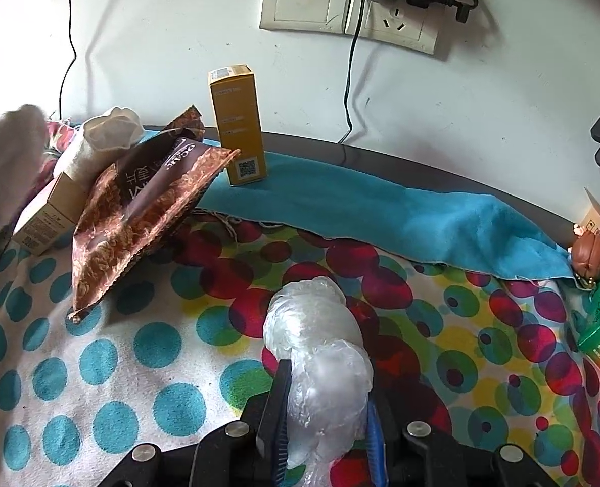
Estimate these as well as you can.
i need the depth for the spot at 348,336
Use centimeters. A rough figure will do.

It's about 11 centimeters away.

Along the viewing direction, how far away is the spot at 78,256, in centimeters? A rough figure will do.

Estimated at 13 centimeters.

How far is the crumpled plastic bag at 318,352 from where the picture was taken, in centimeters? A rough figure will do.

The depth is 10 centimeters.

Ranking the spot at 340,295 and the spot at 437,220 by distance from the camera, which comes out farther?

the spot at 437,220

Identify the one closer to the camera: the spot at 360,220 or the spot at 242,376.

the spot at 242,376

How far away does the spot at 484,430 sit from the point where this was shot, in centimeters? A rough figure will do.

Approximately 10 centimeters.

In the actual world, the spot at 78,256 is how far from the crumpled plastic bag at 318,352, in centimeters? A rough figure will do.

Around 13 centimeters, point to point.

